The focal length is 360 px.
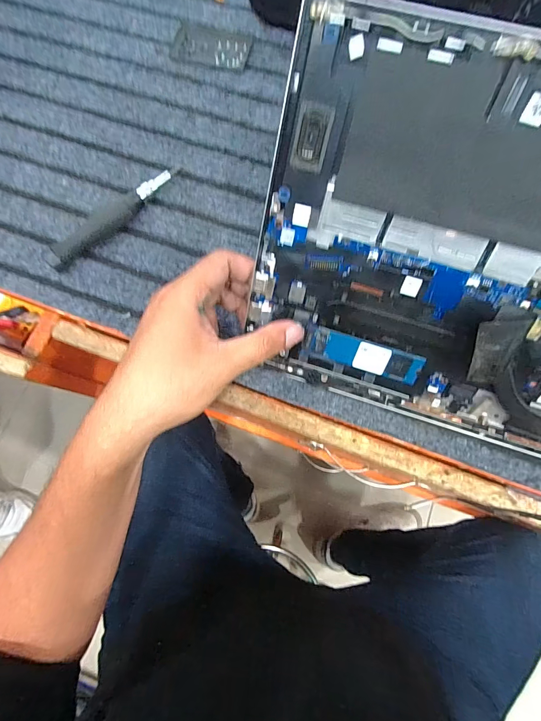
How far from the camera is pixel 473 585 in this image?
0.499 meters

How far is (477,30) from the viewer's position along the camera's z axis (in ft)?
0.523

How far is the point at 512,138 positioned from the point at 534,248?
2.31 inches

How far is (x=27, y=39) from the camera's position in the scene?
15.32 inches

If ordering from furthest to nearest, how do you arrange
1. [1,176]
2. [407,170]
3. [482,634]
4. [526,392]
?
[482,634], [1,176], [526,392], [407,170]

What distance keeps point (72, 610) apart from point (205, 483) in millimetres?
270

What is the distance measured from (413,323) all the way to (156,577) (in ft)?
1.446

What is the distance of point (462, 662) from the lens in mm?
454

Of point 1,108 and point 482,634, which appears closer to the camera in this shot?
point 1,108

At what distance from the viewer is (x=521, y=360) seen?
23.0cm

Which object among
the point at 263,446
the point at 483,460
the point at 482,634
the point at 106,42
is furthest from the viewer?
the point at 263,446

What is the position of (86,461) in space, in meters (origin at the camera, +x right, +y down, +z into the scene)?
(-0.109, 0.060, 0.213)

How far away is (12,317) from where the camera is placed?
41.9cm

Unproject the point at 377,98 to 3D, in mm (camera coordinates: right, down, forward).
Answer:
(54, -132, 181)

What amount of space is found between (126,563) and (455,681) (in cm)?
43.8

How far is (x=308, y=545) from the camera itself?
3.164ft

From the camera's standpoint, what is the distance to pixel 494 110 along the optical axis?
0.563 ft

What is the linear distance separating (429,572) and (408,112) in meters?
0.582

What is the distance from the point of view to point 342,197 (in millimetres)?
209

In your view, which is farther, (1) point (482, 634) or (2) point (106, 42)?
(1) point (482, 634)

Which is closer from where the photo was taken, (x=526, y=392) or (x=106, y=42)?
(x=526, y=392)

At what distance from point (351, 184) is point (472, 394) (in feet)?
0.538

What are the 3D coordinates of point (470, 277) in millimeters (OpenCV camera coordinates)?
(118, -49, 212)
